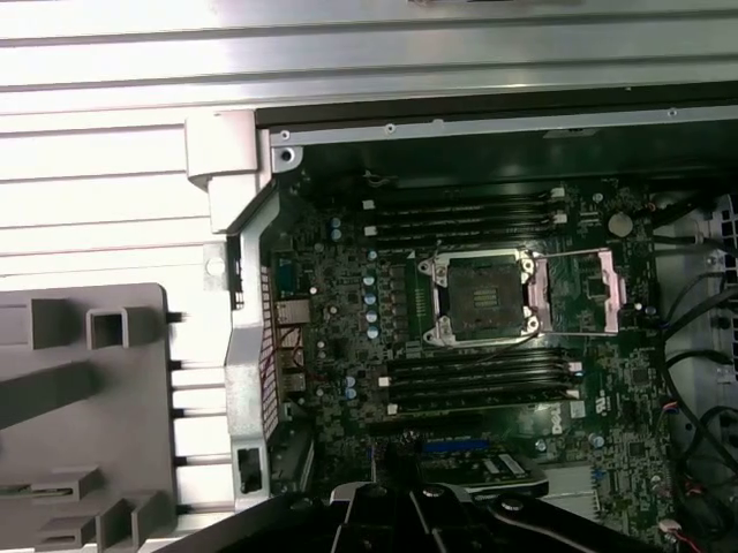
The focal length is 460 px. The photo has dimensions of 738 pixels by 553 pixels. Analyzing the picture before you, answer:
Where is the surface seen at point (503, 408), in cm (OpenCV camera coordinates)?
(10.8, 10.0, 36.3)

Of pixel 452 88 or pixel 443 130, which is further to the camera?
pixel 452 88

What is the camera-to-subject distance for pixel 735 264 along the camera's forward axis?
371 mm

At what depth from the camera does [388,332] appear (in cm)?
36.3

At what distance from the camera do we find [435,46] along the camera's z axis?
0.387 meters

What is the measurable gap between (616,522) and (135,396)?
0.402 m

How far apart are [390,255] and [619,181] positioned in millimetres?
198

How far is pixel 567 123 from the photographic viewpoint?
218 millimetres

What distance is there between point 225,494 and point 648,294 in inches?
15.14

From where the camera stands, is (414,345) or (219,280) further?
(414,345)

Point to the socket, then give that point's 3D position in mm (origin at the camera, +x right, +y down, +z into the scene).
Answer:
[482,298], at (91, 13, 363)

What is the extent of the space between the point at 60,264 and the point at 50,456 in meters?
0.158

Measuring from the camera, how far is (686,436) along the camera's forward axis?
37.2 centimetres

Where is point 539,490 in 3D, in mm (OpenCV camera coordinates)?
(111, 135, 294)

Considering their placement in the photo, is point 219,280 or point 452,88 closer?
point 219,280

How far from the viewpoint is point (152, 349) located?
37.2cm

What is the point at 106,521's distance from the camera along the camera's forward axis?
1.096 feet

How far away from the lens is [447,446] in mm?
355
